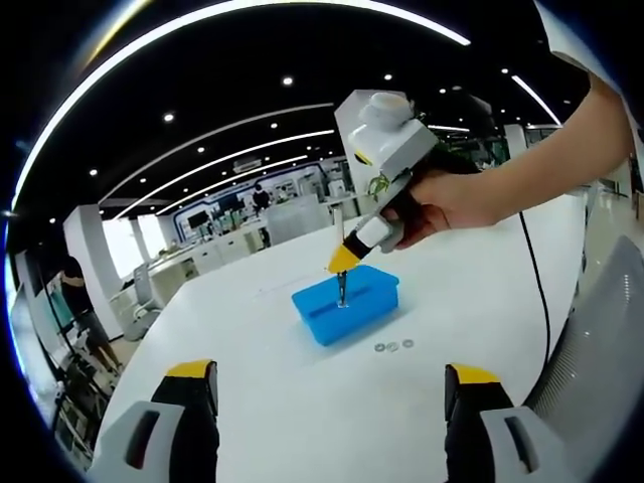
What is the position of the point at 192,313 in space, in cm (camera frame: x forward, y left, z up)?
(56.2, 45.6, -16.5)

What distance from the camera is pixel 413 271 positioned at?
1.538 ft

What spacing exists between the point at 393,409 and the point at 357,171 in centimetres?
358.5

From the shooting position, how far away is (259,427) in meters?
0.19

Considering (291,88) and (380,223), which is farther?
(291,88)

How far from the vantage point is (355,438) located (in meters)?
0.16

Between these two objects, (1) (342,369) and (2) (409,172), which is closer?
(2) (409,172)

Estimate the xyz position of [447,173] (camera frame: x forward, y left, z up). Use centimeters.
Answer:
(17.2, -11.0, 8.6)

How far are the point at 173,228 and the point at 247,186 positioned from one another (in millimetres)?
2337

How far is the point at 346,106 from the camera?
2.94 metres

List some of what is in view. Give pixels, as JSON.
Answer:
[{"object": "container", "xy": [322, 315]}, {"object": "tweezers", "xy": [342, 290]}]

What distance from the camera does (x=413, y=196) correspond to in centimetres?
18.4

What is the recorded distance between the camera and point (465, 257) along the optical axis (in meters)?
0.45

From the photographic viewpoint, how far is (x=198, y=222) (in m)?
4.01

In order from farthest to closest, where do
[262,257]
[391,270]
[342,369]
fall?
[262,257] → [391,270] → [342,369]

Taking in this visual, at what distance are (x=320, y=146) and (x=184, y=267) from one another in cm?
424.1

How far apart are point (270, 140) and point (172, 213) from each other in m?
3.25

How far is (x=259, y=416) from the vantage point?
0.688 feet
